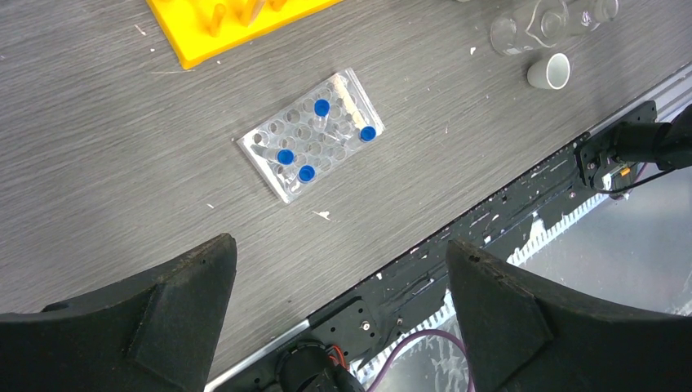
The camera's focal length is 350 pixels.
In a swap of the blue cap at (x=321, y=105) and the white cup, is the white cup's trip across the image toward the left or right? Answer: left
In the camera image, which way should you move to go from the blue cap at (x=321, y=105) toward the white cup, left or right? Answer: right
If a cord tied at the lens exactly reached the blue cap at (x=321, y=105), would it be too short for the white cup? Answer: yes
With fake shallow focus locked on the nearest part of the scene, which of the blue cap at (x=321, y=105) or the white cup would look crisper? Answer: the blue cap
